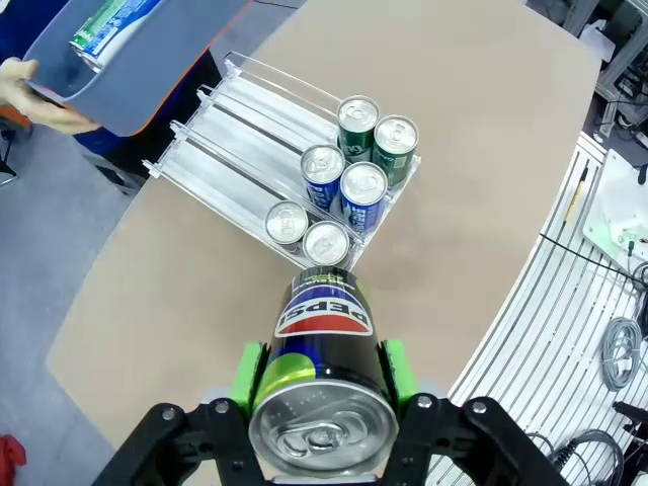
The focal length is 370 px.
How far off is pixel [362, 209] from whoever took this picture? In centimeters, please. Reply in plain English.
The camera sees pixel [362, 209] at a depth of 40.6 centimeters.

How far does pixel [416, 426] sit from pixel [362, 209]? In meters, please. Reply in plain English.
Going straight from pixel [362, 209] to pixel [416, 426] covers 0.328 meters.

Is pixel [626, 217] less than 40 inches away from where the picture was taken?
yes

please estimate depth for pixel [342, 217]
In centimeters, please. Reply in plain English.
From where the picture was taken, pixel [342, 217] is about 51.0 centimeters away.

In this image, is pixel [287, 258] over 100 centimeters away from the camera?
no

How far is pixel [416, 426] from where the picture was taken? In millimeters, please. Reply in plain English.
The distance from the camera to pixel [416, 426] is 91 millimeters.

